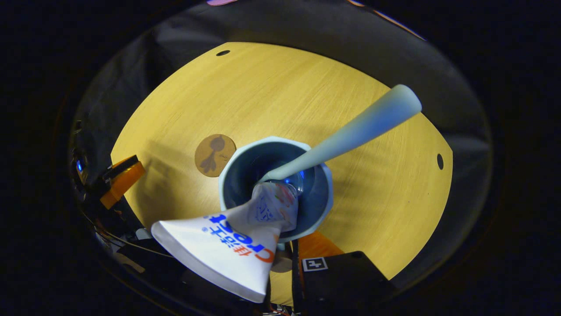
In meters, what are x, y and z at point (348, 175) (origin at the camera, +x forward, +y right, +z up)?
(0.224, 0.118, -0.027)

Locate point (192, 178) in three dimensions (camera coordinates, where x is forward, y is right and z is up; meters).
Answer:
(0.230, -0.169, -0.036)

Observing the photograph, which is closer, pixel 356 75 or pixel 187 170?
pixel 187 170

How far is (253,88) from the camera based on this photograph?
0.274m

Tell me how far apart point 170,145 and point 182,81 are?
269 mm

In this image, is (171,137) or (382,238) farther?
(171,137)

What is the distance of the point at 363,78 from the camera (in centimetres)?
28.3

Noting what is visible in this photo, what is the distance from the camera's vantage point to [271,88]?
272mm

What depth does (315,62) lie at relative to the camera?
29.8 cm

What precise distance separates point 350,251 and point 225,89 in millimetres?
474

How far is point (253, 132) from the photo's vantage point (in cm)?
24.9

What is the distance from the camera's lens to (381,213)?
0.664 feet

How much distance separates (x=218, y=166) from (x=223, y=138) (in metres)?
0.063

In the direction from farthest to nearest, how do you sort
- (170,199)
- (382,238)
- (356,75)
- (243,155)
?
(356,75), (170,199), (382,238), (243,155)

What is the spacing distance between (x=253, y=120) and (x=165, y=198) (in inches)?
10.62

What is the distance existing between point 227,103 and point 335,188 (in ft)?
0.942

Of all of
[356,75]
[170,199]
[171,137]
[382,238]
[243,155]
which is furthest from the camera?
[356,75]

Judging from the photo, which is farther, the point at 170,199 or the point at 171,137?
the point at 171,137

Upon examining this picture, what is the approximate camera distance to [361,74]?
0.288 m

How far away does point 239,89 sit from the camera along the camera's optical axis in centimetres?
27.5

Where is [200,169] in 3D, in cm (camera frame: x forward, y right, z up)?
(23.3, -14.9, -1.5)

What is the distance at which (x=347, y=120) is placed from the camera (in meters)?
0.250

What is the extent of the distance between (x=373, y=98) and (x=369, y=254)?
0.409m
